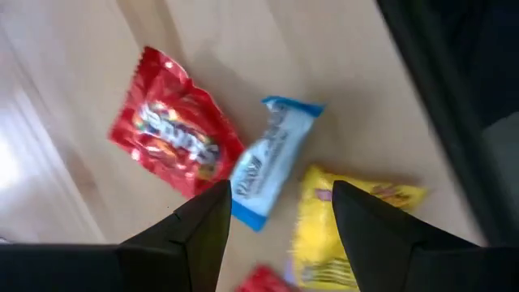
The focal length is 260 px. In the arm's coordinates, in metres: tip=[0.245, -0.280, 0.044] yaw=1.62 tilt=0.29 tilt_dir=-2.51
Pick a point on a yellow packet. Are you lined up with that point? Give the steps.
Yellow packet: at (317, 229)
Going straight down, the gripper lands at: (290, 177)
Error right in the image ≈ 0.014 m
Error up in the image ≈ -0.033 m
Image right, in the arm's axes = (cos(yaw), sin(yaw)) = (cos(1.62), sin(1.62)) = (-0.049, 0.999)
Image up, in the arm's axes = (-sin(yaw), cos(yaw)) = (-0.999, -0.049)
Move = error right · image right + error up · image up = 0.014 · (-0.049, 0.999) + (-0.033) · (-0.999, -0.049) = (0.032, 0.016) m
New position = tip + move = (0.245, -0.280) + (0.032, 0.016) = (0.277, -0.264) m
Length of the move = √(0.032² + 0.016²) = 0.036 m
Lined up (within 0.02 m)? 0.036 ≥ 0.02, so no
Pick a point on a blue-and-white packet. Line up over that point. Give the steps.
Blue-and-white packet: at (272, 158)
Going straight down, the gripper lands at: (290, 177)
Error right in the image ≈ -0.009 m
Error up in the image ≈ 0.010 m
Image right, in the arm's axes = (cos(yaw), sin(yaw)) = (cos(1.62), sin(1.62)) = (-0.049, 0.999)
Image up, in the arm's axes = (-sin(yaw), cos(yaw)) = (-0.999, -0.049)
Move = error right · image right + error up · image up = -0.009 · (-0.049, 0.999) + 0.010 · (-0.999, -0.049) = (-0.010, -0.009) m
New position = tip + move = (0.245, -0.280) + (-0.010, -0.009) = (0.235, -0.289) m
Length of the move = √((-0.010)² + (-0.009)²) = 0.013 m
Lined up before moving (within 0.02 m)? 0.013 < 0.02, so yes
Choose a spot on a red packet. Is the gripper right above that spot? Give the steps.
Red packet: at (174, 146)
Going straight down, the gripper lands at: (290, 177)
Error right in the image ≈ -0.071 m
Error up in the image ≈ 0.016 m
Image right, in the arm's axes = (cos(yaw), sin(yaw)) = (cos(1.62), sin(1.62)) = (-0.049, 0.999)
Image up, in the arm's axes = (-sin(yaw), cos(yaw)) = (-0.999, -0.049)
Move = error right · image right + error up · image up = -0.071 · (-0.049, 0.999) + 0.016 · (-0.999, -0.049) = (-0.013, -0.072) m
New position = tip + move = (0.245, -0.280) + (-0.013, -0.072) = (0.232, -0.352) m
Length of the move = √((-0.013)² + (-0.072)²) = 0.073 m
Lined up (within 0.02 m)? 0.073 ≥ 0.02, so no
